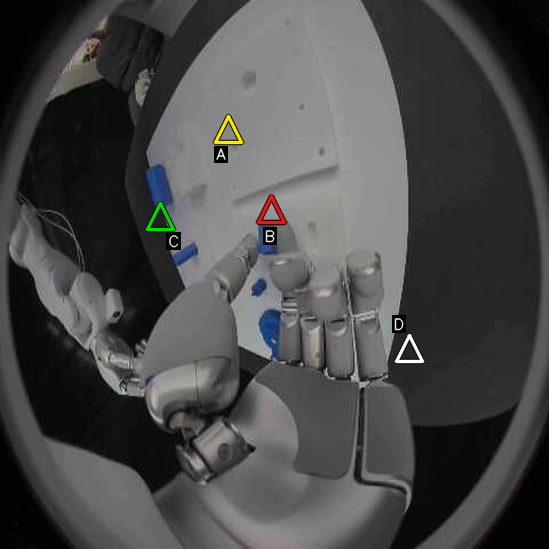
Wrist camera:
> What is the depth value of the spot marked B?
0.144 m
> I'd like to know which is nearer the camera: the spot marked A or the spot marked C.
The spot marked A
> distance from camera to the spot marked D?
0.133 m
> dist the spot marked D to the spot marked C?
0.502 m
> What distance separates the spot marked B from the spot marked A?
0.081 m
